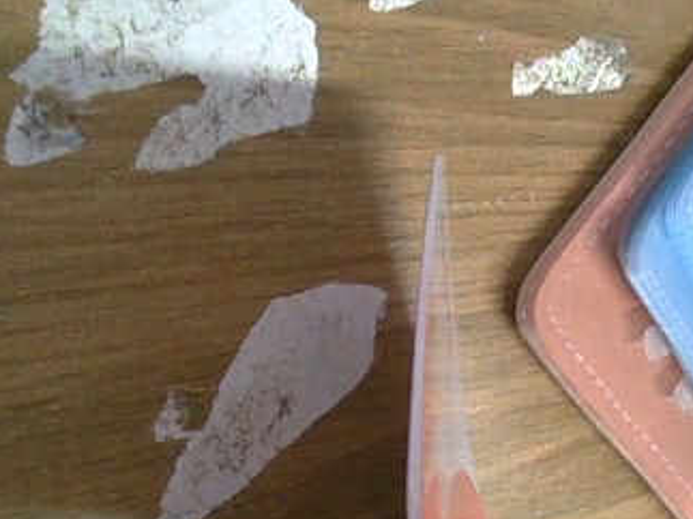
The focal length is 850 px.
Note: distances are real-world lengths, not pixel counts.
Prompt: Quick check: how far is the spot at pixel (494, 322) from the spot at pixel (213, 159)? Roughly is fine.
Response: 44 mm

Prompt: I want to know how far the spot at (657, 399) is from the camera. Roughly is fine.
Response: 123 mm

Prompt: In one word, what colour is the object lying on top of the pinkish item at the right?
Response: Blue

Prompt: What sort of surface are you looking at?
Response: It is a brown wood-grain surface with pale, worn-looking patches.

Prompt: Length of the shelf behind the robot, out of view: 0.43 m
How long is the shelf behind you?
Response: The shelf behind me is 0.43 m long.

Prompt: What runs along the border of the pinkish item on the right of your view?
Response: A line of pale stitching runs along its border.

